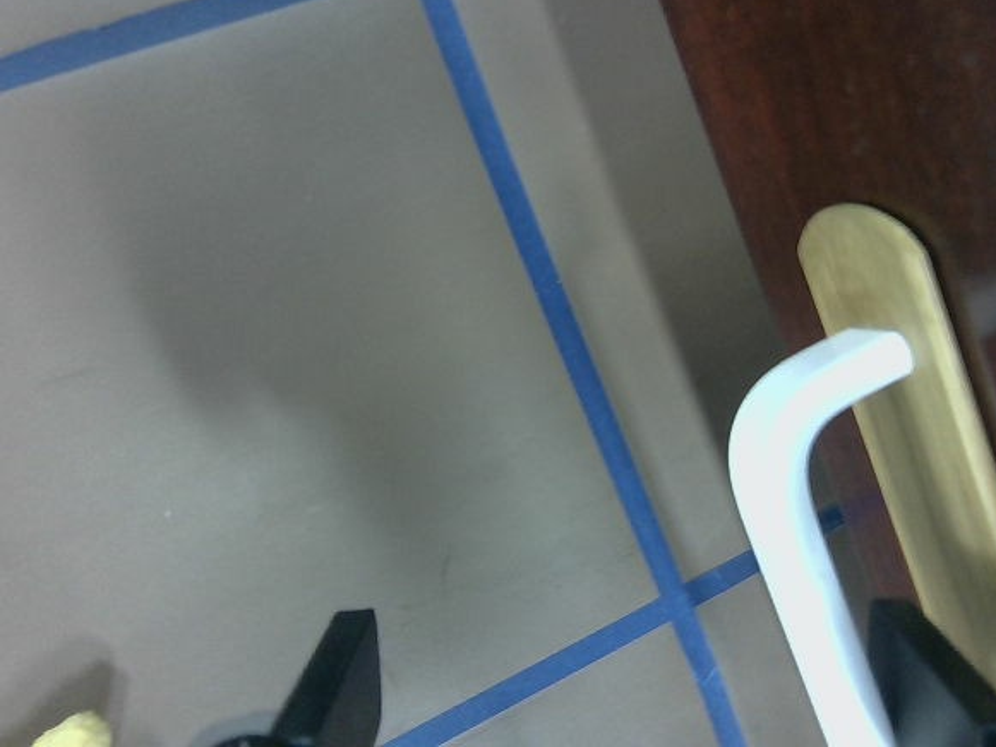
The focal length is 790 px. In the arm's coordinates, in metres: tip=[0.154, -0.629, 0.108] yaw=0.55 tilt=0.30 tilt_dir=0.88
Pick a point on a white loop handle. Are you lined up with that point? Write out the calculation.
White loop handle: pixel (813, 386)
Going straight down, the gripper lands at: (497, 503)
Error right in the image ≈ 0.024 m
Error up in the image ≈ 0.050 m
Image right, in the arm's axes = (cos(yaw), sin(yaw)) = (cos(0.55), sin(0.55)) = (0.853, 0.523)
Image up, in the arm's axes = (-sin(yaw), cos(yaw)) = (-0.523, 0.853)
Move = error right × image right + error up × image up = 0.024 × (0.853, 0.523) + 0.050 × (-0.523, 0.853) = (-0.006, 0.055) m
Target = tip + move = (0.154, -0.629) + (-0.006, 0.055) = (0.148, -0.574) m
Length of the move = √((-0.006)² + 0.055²) = 0.055 m
Lined up (within 0.02 m)? 0.055 ≥ 0.02, so no
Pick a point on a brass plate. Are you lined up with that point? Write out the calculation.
Brass plate: pixel (866, 266)
Going straight down, the gripper lands at: (497, 503)
Error right in the image ≈ 0.036 m
Error up in the image ≈ 0.070 m
Image right, in the arm's axes = (cos(yaw), sin(yaw)) = (cos(0.55), sin(0.55)) = (0.853, 0.523)
Image up, in the arm's axes = (-sin(yaw), cos(yaw)) = (-0.523, 0.853)
Move = error right × image right + error up × image up = 0.036 × (0.853, 0.523) + 0.070 × (-0.523, 0.853) = (-0.006, 0.079) m
Target = tip + move = (0.154, -0.629) + (-0.006, 0.079) = (0.148, -0.550) m
Length of the move = √((-0.006)² + 0.079²) = 0.079 m
Lined up (within 0.02 m)? 0.079 ≥ 0.02, so no
